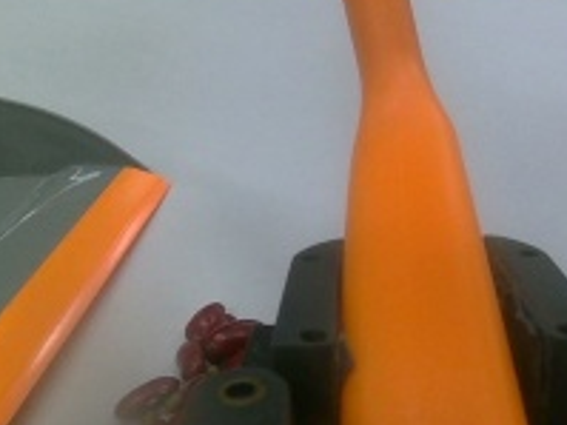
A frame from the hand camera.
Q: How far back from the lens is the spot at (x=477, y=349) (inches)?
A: 3.0 in
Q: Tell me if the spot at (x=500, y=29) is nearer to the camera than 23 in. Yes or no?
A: Yes
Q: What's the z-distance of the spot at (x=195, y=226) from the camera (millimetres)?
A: 209 mm
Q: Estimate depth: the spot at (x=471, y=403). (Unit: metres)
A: 0.071 m
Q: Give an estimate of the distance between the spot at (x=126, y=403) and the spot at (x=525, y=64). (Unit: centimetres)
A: 23.3 cm
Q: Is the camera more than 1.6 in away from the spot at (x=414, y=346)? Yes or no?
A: Yes
